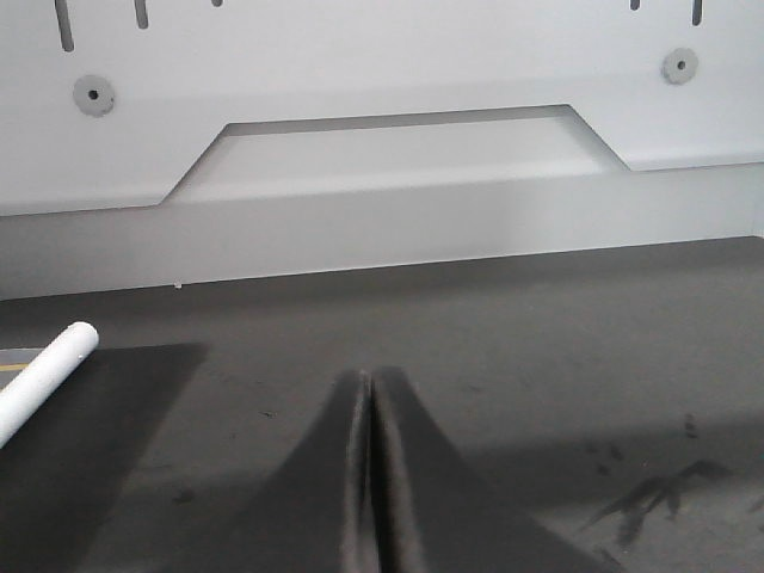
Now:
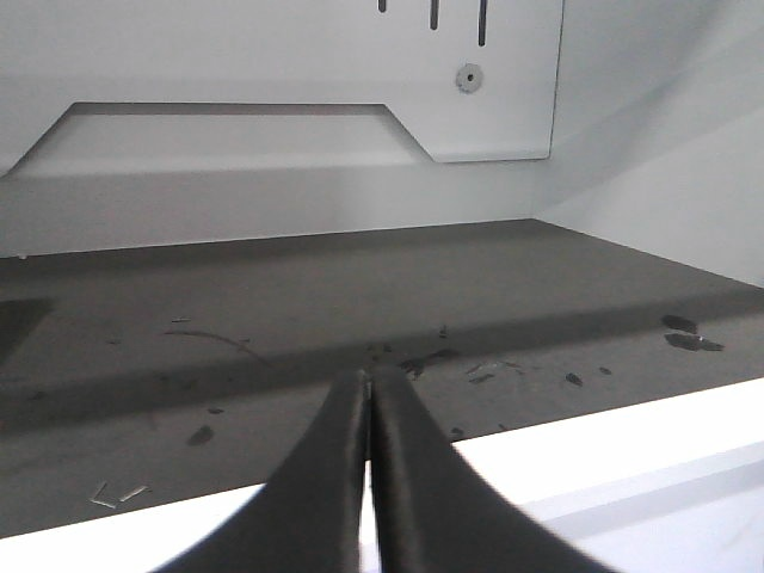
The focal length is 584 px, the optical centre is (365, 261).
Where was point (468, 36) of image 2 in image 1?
[679, 14]
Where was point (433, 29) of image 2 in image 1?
[634, 9]
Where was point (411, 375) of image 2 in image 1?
[663, 509]
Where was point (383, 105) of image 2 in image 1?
[568, 106]
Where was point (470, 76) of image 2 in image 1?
[681, 64]
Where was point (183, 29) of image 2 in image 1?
[339, 34]
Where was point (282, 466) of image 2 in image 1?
on the gripper
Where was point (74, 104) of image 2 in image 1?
[228, 125]
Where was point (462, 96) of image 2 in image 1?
[669, 88]
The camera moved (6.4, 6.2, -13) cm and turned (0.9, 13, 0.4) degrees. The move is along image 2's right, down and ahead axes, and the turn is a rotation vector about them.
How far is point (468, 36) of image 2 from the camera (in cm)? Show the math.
Match in image 1: (679, 14)
Lens distortion: small
With the camera's turn undone = (679, 14) rotated by (-0.9, -13, -0.4) degrees = (522, 44)
Parallax in x = 522 - 468 = 54 px
Pixels from centre = 522 - 365 = 157 px
Depth = (focal length · move right - pixels from centre · move ahead) / parallax = (584 · 6.4 - 157 · (-13)) / 54 = (3737.6 - (-2041)) / 54 = 5778.6 / 54 = 107.0 cm
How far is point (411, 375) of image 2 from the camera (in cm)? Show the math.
Match in image 1: (663, 509)
Lens distortion: small
With the camera's turn undone = (663, 509) rotated by (-0.9, -13, -0.4) degrees = (514, 497)
Parallax in y = 497 - 375 = 122 px
Pixels from centre = 497 - 261 = 236 px
Depth = (focal length · move down - pixels from centre · move ahead) / parallax = (584 · 6.2 - 236 · (-13)) / 122 = (3620.8 - (-3068)) / 122 = 6688.8 / 122 = 54.8 cm
